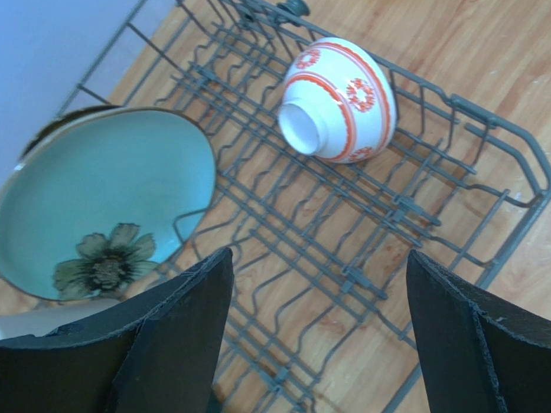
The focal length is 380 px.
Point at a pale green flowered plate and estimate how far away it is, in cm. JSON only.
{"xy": [117, 172], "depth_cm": 32.3}
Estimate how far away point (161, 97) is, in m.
0.483
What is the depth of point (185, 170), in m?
0.375
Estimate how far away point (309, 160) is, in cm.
41.1
